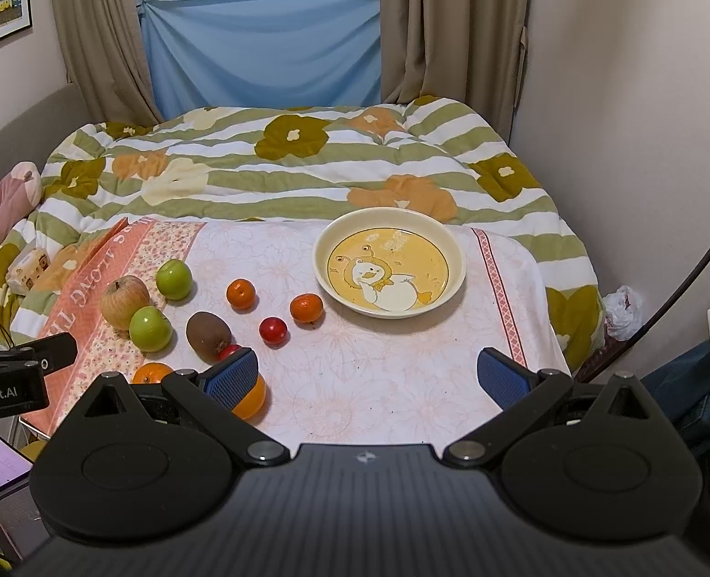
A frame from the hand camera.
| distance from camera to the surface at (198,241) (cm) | 50.8 |
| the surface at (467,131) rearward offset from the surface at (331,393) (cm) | 71.6 |
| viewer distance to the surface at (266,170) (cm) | 95.8 |
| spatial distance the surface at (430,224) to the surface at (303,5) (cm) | 135.6 |
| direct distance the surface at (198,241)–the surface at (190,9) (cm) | 142.1 |
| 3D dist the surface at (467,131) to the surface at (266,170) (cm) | 69.6 |
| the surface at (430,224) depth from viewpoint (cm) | 48.6 |
